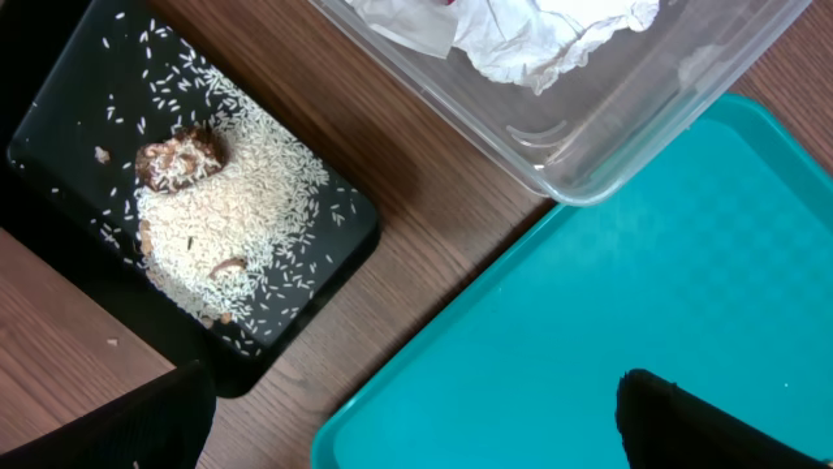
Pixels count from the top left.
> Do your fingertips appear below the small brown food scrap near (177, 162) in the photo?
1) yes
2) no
1
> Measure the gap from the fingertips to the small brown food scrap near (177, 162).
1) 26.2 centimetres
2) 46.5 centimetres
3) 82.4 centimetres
1
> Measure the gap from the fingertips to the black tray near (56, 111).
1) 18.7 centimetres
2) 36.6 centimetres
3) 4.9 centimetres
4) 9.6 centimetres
2
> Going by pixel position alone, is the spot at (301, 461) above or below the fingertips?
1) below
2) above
1
